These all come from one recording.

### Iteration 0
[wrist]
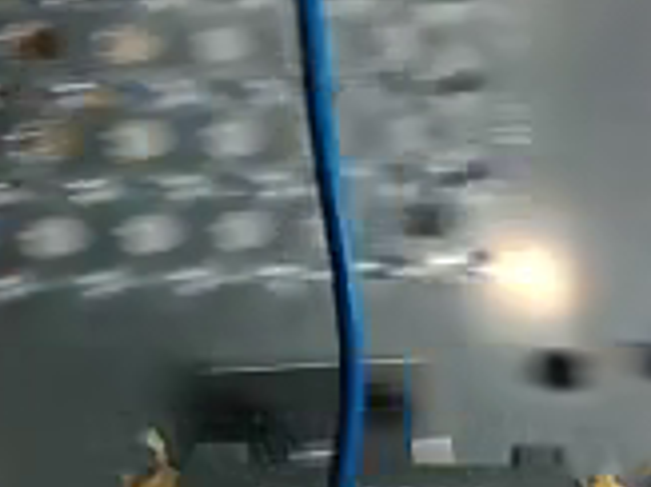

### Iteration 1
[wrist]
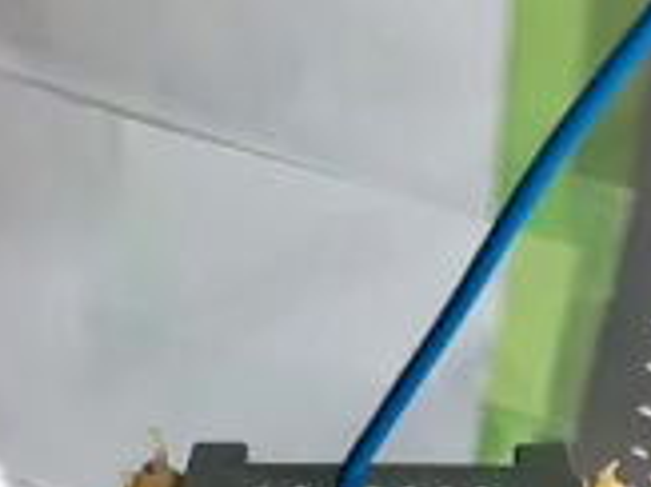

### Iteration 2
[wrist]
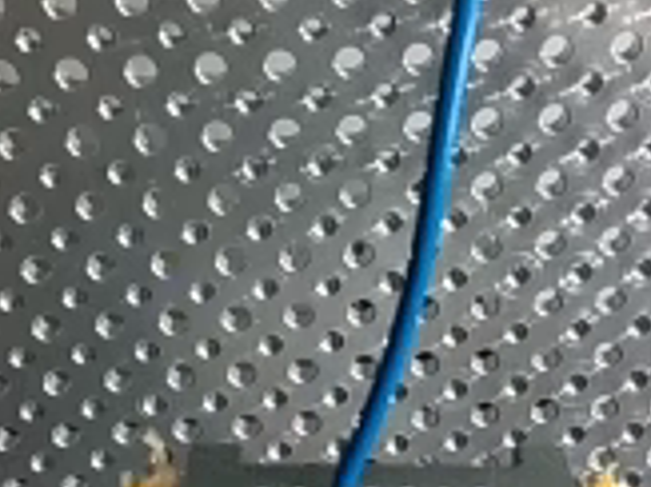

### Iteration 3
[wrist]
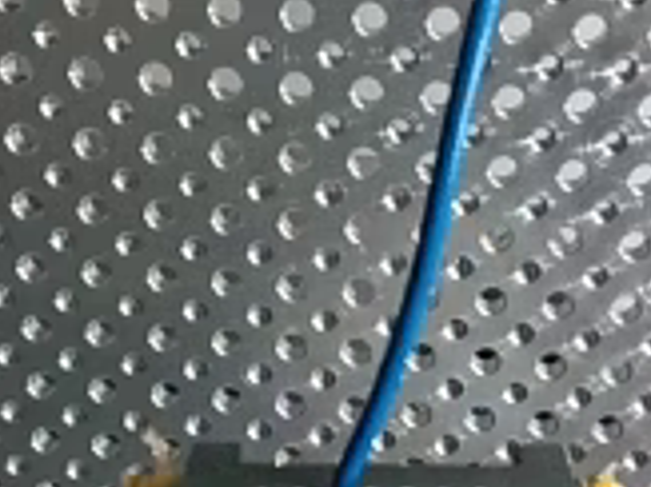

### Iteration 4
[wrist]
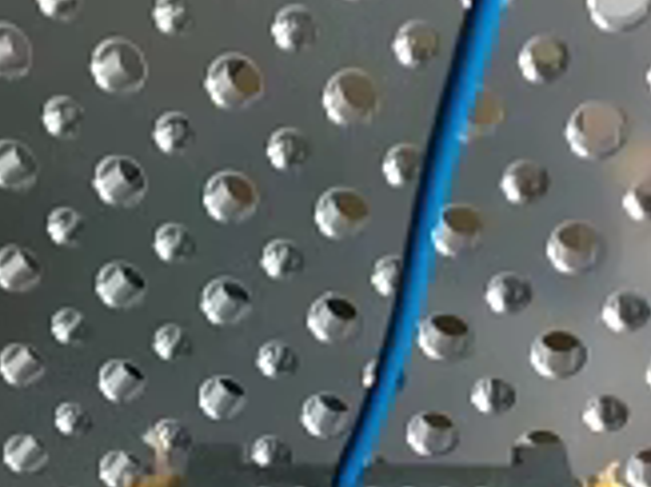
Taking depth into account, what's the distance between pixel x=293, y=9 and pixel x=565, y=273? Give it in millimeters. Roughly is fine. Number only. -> 62
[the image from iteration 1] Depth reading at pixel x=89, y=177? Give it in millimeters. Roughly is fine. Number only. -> 554
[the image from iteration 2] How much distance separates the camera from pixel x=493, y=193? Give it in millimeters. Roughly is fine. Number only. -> 369
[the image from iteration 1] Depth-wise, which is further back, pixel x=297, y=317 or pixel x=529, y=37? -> pixel x=297, y=317
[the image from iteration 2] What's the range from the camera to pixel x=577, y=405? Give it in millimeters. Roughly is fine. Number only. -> 397
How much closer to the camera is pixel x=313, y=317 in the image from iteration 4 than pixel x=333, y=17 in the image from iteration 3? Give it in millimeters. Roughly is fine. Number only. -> 120
